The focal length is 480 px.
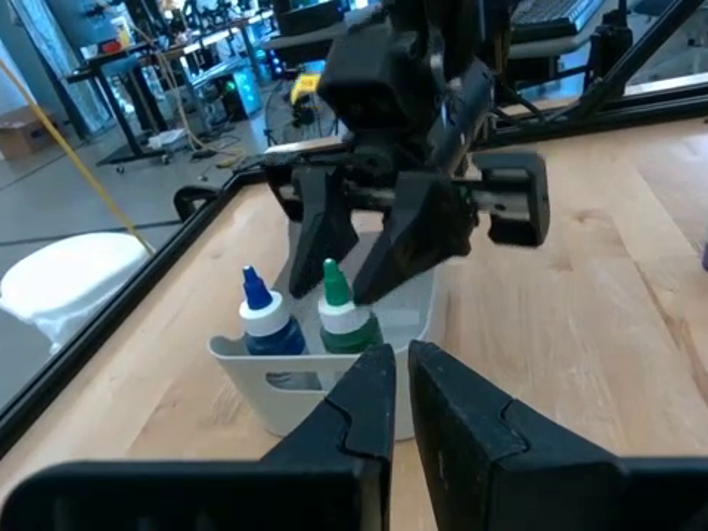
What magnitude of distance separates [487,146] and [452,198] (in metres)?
0.49

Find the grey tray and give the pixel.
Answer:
(317,387)

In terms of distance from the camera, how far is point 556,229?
0.47m

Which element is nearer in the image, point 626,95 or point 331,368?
point 331,368

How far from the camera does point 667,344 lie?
0.32 meters

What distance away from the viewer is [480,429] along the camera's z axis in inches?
2.58

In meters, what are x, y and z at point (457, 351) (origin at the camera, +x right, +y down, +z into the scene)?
(0.079, 0.066, 0.362)

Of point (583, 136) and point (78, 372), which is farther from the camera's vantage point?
point (583, 136)

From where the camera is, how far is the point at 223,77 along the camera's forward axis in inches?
167.03

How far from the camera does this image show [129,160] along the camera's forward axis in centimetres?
405.1

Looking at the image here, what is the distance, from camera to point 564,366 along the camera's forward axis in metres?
0.33

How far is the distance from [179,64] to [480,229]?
13.649 feet

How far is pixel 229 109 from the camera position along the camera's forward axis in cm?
436.9

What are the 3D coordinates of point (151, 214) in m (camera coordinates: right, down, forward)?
(-1.296, -0.324, 3.046)

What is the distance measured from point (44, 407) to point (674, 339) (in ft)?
1.67

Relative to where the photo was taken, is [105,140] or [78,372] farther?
[105,140]

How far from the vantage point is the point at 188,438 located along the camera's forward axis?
35.1 cm

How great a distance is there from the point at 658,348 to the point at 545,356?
7.2 centimetres
